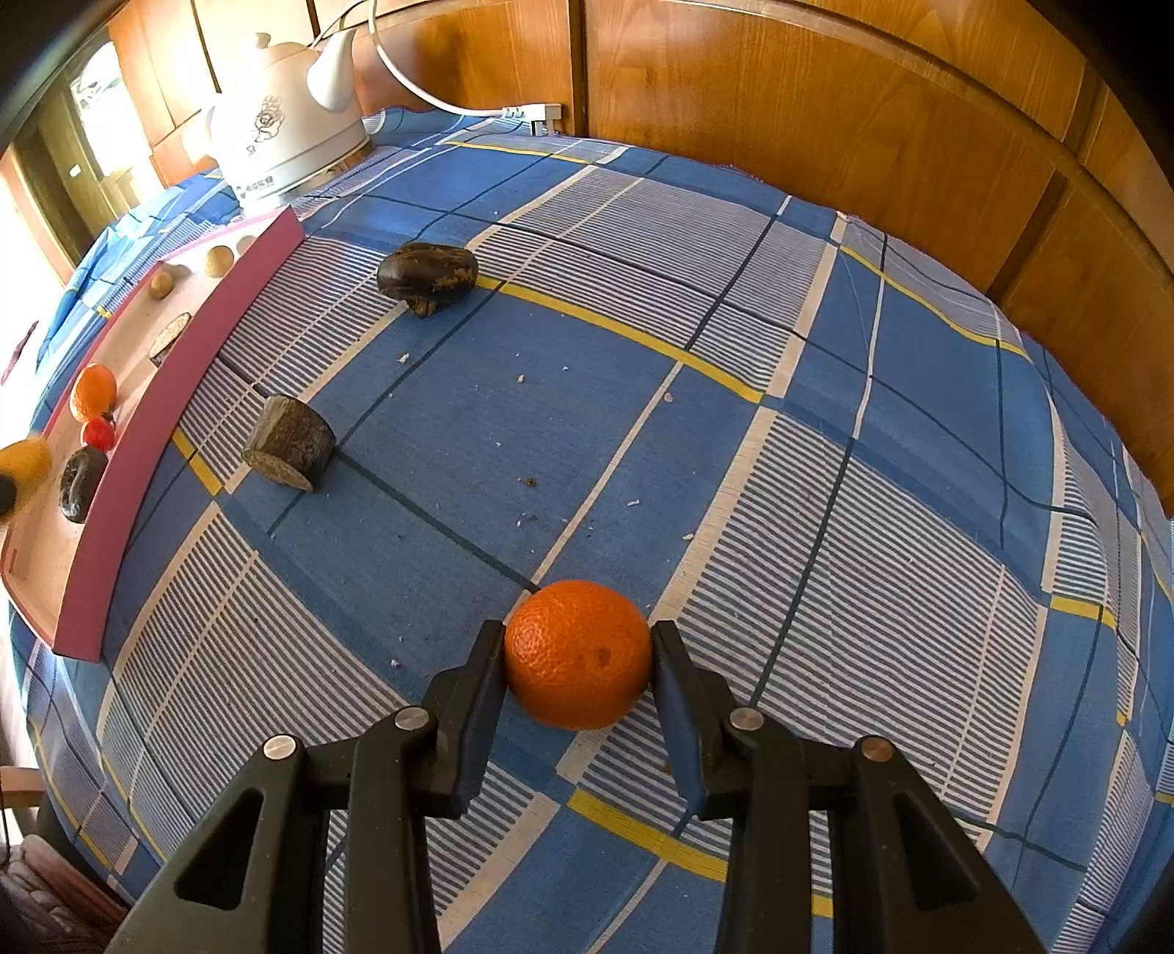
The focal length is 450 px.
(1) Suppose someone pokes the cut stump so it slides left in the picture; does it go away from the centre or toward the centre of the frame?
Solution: away from the centre
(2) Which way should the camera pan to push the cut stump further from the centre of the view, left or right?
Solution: right
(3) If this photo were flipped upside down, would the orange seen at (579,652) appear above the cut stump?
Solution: yes
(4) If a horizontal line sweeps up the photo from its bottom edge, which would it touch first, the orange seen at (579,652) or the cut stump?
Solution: the orange
